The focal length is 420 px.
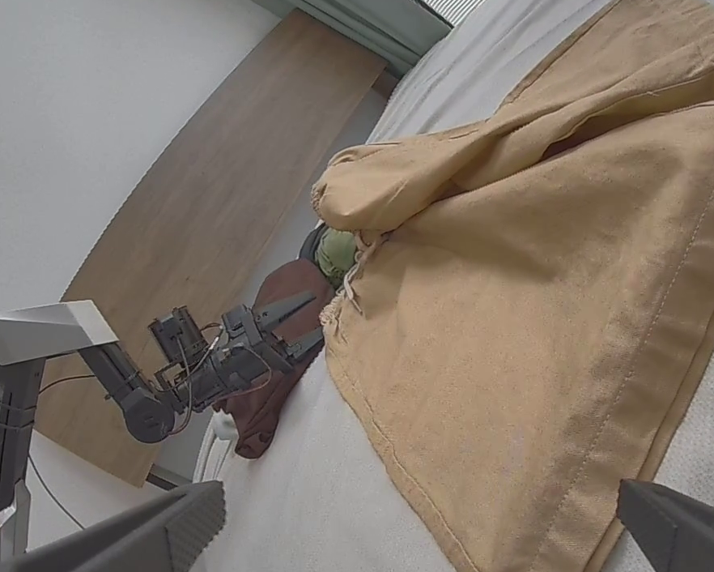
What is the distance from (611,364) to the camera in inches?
5.40

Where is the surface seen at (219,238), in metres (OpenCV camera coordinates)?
(-0.370, -0.125, 1.112)

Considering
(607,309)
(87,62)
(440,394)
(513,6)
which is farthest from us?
(87,62)

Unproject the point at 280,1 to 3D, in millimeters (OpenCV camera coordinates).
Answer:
(-298, -996, 1310)

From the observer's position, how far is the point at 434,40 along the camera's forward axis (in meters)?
1.241

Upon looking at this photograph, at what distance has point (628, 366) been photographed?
13.1 cm

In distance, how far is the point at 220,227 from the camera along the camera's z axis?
1.120m

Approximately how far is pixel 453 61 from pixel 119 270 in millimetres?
944

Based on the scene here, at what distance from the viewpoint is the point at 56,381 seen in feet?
2.998

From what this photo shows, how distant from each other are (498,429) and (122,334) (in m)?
1.021

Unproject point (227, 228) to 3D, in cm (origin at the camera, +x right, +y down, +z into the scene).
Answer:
(-35.4, -15.2, 112.4)

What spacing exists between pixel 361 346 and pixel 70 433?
891 millimetres

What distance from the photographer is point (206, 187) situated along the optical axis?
1.128 meters

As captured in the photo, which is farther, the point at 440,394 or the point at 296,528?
the point at 296,528

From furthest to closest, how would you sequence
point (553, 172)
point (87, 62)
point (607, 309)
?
point (87, 62) → point (553, 172) → point (607, 309)

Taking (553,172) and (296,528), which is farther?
(296,528)

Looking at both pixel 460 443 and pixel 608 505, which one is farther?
pixel 460 443

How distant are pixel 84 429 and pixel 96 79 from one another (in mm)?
984

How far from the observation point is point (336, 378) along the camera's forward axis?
0.437 m

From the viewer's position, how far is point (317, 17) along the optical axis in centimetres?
131.6

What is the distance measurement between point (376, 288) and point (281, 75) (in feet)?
3.597

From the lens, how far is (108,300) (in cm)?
99.3

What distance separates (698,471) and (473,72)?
0.658m
